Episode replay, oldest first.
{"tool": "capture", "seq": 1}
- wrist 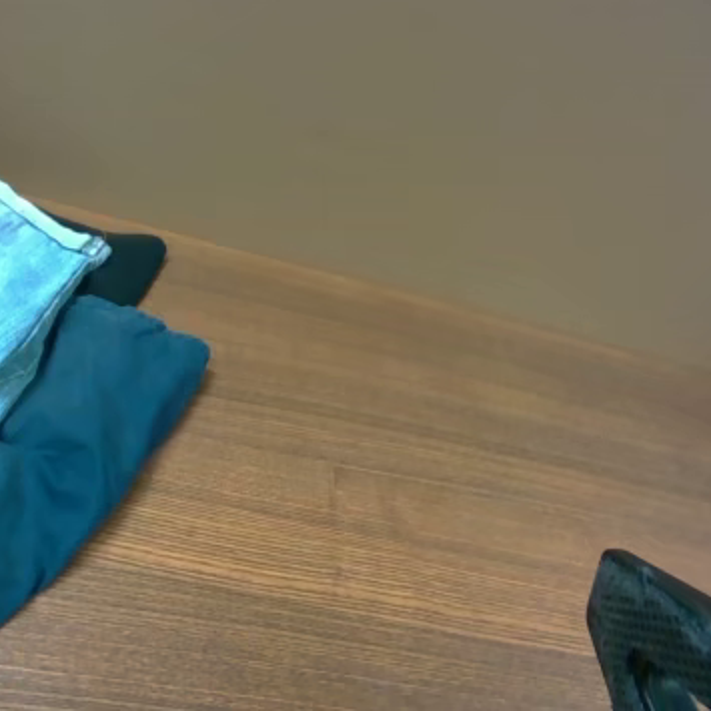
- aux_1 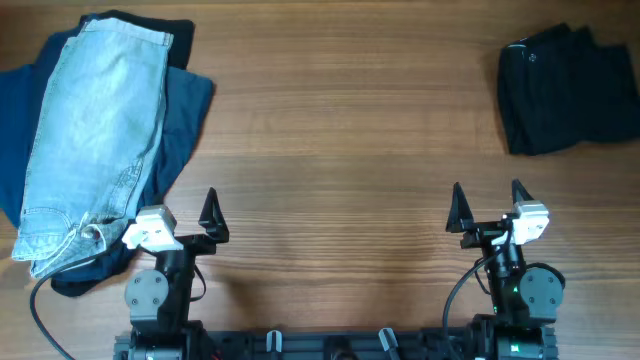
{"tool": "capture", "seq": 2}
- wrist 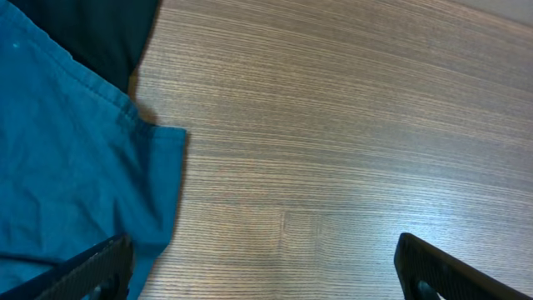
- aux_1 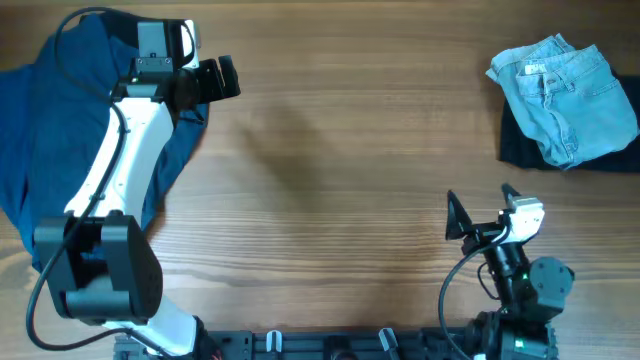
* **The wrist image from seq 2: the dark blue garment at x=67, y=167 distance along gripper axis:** 11.1 centimetres
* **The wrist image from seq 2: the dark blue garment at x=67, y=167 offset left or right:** Left 15.4 centimetres
